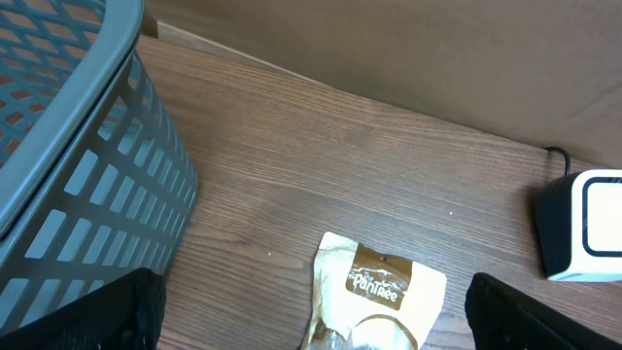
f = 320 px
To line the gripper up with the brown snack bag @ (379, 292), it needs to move 76 mm to the right.
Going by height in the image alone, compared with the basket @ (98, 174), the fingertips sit lower.
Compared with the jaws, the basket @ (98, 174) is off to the left.
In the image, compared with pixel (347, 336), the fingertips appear higher.
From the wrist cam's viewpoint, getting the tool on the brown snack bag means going down.
